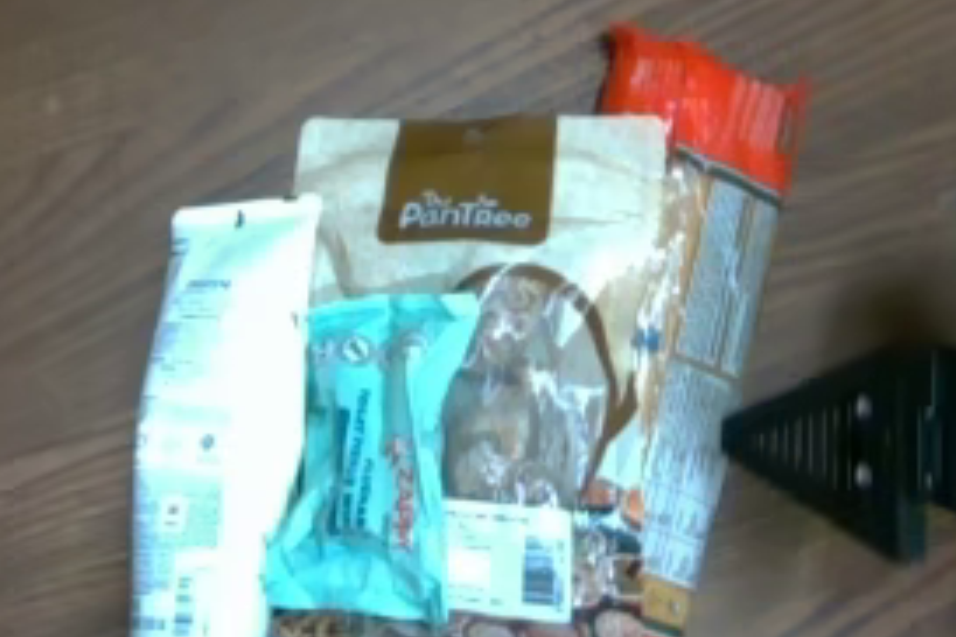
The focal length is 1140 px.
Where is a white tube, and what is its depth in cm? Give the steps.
Location: (222, 397)
Endpoints: (138, 467), (292, 478)
Size in the image = √((292 - 138)² + (478 - 467)²) = 154 px
True size ≈ 6.0 cm
Distance from the camera = focal length × true size / size in the image = 1140 × 6.0 / 154 = 44.4 cm
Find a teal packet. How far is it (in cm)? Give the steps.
Location: (355, 558)
Endpoints: (351, 612), (387, 296)
Size in the image = √((387 - 351)² + (612 - 296)²) = 318 px
True size ≈ 12.2 cm
Distance from the camera = focal length × true size / size in the image = 1140 × 12.2 / 318 = 43.7 cm
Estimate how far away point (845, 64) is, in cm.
52.5
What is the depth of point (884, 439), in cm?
35.9
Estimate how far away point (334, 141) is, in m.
0.512
